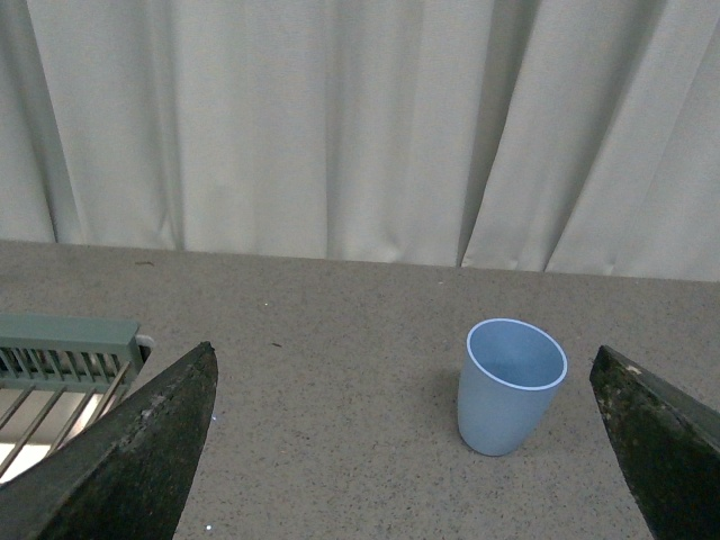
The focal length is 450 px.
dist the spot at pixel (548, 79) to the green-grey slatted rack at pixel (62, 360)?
approx. 62.5 centimeters
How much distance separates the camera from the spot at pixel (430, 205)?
approx. 60.5 centimeters
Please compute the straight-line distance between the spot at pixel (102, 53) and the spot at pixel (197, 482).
approx. 47.3 centimeters
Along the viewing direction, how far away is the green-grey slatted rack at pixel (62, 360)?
approx. 48.6 centimeters
